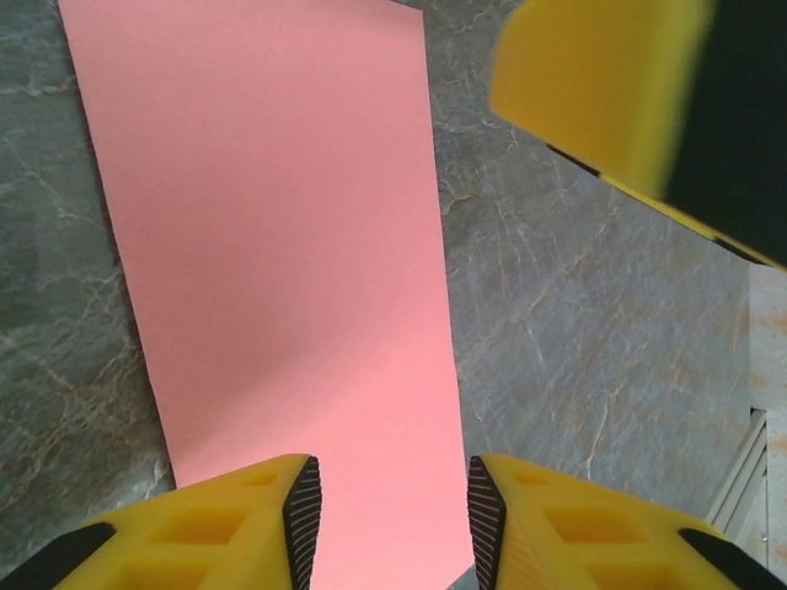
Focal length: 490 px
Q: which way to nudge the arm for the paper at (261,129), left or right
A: Left
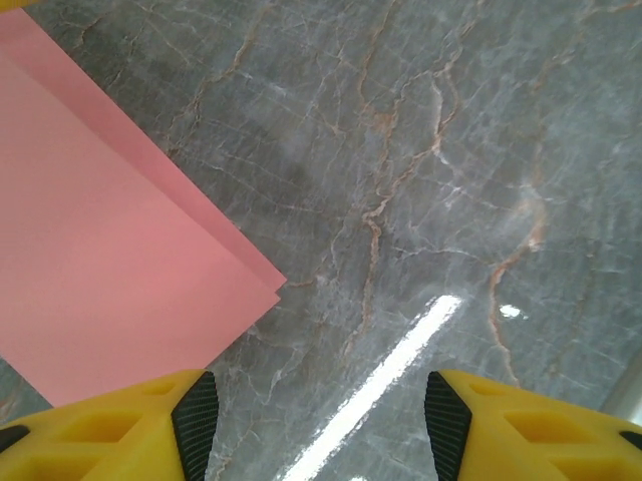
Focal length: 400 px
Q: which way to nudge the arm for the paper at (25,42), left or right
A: Left
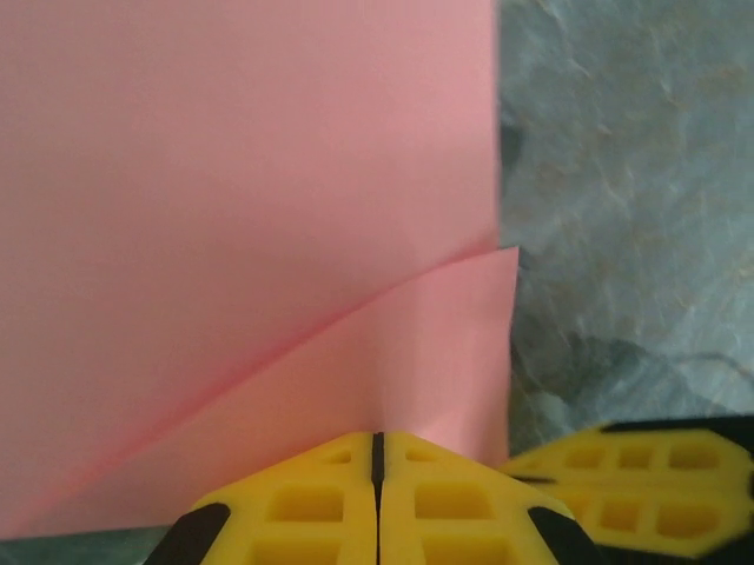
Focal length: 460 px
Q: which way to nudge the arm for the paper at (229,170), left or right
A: Left
